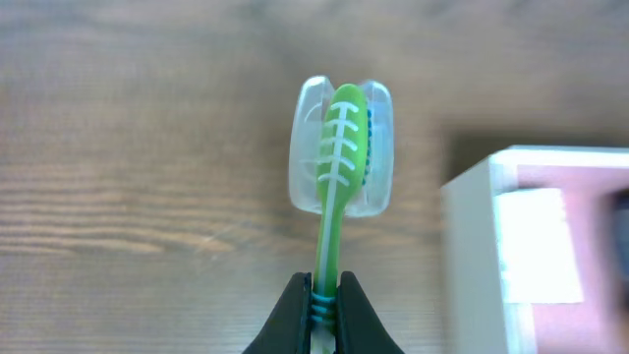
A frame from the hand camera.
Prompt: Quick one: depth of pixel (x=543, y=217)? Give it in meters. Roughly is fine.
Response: roughly 0.27 m

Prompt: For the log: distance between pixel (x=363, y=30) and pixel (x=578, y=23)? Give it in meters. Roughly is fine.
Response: roughly 0.24 m

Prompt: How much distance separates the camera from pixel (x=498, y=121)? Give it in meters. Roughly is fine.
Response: roughly 0.32 m

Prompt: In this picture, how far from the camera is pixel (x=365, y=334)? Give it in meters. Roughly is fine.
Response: roughly 0.06 m

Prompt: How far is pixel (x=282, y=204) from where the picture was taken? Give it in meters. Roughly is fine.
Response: roughly 0.29 m

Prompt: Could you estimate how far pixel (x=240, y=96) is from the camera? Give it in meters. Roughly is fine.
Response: roughly 0.32 m

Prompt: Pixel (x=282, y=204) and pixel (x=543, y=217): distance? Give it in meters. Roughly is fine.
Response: roughly 0.23 m

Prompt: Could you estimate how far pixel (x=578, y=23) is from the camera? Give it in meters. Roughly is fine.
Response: roughly 0.35 m

